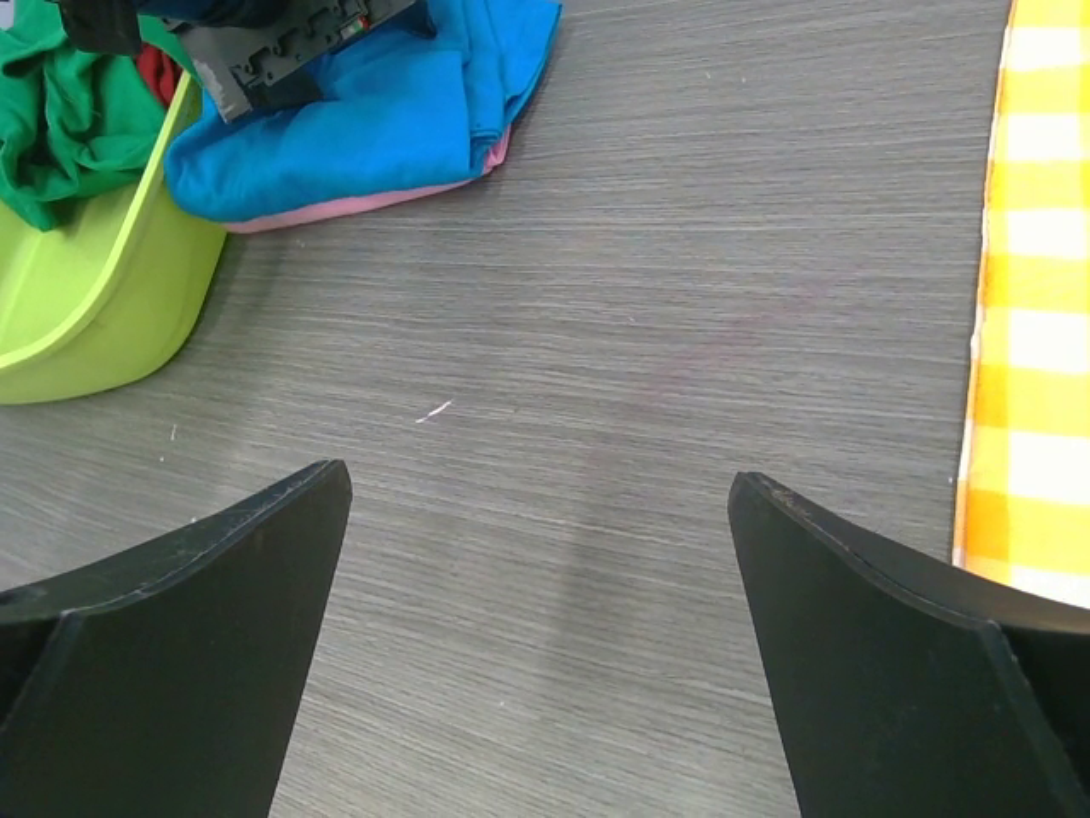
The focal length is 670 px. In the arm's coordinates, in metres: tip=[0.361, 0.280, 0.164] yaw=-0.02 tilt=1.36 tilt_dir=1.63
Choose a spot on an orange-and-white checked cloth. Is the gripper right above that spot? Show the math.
Orange-and-white checked cloth: at (1024, 481)
Going straight down, the gripper lands at: (671, 605)
Offset right in the picture ≈ 0.130 m
Offset up in the picture ≈ 0.034 m
Picture right, in the arm's axes = (cos(yaw), sin(yaw)) = (cos(-0.02), sin(-0.02)) = (1.000, -0.020)
Picture up, in the arm's axes = (-sin(yaw), cos(yaw)) = (0.020, 1.000)
Move = offset right × picture right + offset up × picture up = 0.130 × (1.000, -0.020) + 0.034 × (0.020, 1.000) = (0.131, 0.031) m
New position = tip + move = (0.361, 0.280) + (0.131, 0.031) = (0.492, 0.311) m
Length of the move = √(0.131² + 0.031²) = 0.135 m
Lined up (within 0.02 m)? 0.135 ≥ 0.02, so no
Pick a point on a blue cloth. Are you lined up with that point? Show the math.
Blue cloth: at (414, 111)
Going straight down, the gripper lands at: (671, 605)
Offset right in the picture ≈ -0.108 m
Offset up in the picture ≈ 0.263 m
Picture right, in the arm's axes = (cos(yaw), sin(yaw)) = (cos(-0.02), sin(-0.02)) = (1.000, -0.020)
Picture up, in the arm's axes = (-sin(yaw), cos(yaw)) = (0.020, 1.000)
Move = offset right × picture right + offset up × picture up = -0.108 × (1.000, -0.020) + 0.263 × (0.020, 1.000) = (-0.103, 0.265) m
New position = tip + move = (0.361, 0.280) + (-0.103, 0.265) = (0.258, 0.545) m
Length of the move = √((-0.103)² + 0.265²) = 0.284 m
Lined up (within 0.02 m)? 0.284 ≥ 0.02, so no
